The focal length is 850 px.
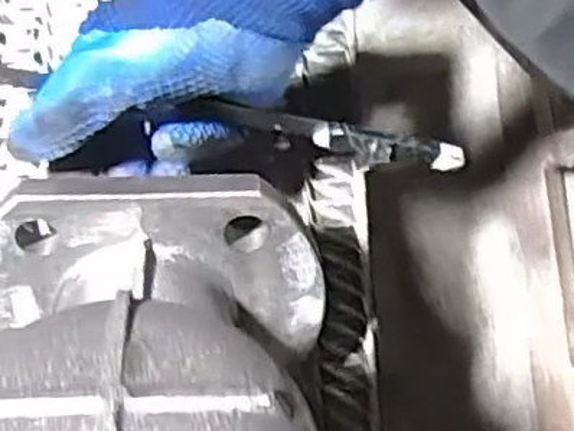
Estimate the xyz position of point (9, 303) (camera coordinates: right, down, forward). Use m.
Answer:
(-0.124, 0.039, 0.376)

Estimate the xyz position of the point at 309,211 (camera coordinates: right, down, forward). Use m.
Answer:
(0.012, -0.003, 0.463)

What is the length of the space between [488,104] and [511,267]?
0.418 ft

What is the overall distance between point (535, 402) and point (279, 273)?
0.355 m

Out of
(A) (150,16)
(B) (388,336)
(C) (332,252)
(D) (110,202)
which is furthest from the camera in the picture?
(B) (388,336)

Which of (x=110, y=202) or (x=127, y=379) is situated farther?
(x=110, y=202)

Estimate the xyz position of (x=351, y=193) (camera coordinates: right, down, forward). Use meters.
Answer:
(0.034, -0.012, 0.458)

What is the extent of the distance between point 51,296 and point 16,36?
0.173 metres

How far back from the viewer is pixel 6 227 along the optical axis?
353 millimetres

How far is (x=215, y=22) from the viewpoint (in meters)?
0.311

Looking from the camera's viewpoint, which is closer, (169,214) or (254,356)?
(254,356)

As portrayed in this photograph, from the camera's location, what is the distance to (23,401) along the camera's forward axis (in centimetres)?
23.9

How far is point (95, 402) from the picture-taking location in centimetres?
23.9

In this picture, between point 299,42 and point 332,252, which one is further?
point 332,252

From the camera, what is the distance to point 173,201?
355 millimetres

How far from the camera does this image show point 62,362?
0.253 m

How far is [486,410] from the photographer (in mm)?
665

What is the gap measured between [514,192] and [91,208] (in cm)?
39.8

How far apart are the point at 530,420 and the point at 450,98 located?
253 mm

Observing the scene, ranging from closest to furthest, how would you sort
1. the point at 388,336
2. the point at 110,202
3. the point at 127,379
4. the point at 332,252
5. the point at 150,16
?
the point at 127,379
the point at 150,16
the point at 110,202
the point at 332,252
the point at 388,336

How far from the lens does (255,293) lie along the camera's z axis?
387mm

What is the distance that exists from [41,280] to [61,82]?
9.3cm

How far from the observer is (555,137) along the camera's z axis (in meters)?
0.645
